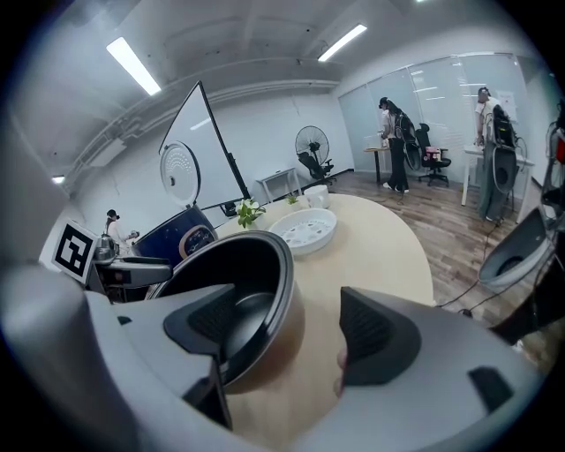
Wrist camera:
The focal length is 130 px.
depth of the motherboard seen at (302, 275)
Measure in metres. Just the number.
not visible

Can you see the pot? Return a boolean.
true

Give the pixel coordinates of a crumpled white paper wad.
crumpled white paper wad not visible

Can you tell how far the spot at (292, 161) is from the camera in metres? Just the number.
3.33

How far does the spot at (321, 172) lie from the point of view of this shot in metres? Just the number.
3.17

